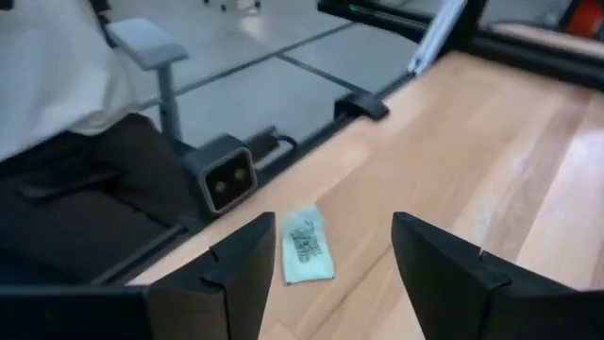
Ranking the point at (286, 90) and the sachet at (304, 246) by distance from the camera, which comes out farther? Measured from the camera, the farther of the point at (286, 90) and the sachet at (304, 246) is the point at (286, 90).
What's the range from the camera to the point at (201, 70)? The estimated depth of the point at (201, 70) from the camera is 217.1 centimeters.
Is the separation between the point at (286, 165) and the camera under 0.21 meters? nope
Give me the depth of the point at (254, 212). From the lens, the point at (254, 212) is about 23.8 centimeters away.
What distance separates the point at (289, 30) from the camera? The depth of the point at (289, 30) is 274.8 centimeters.
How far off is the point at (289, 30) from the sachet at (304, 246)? The actual distance between the sachet at (304, 246) and the point at (289, 30) is close to 286.3 centimeters.
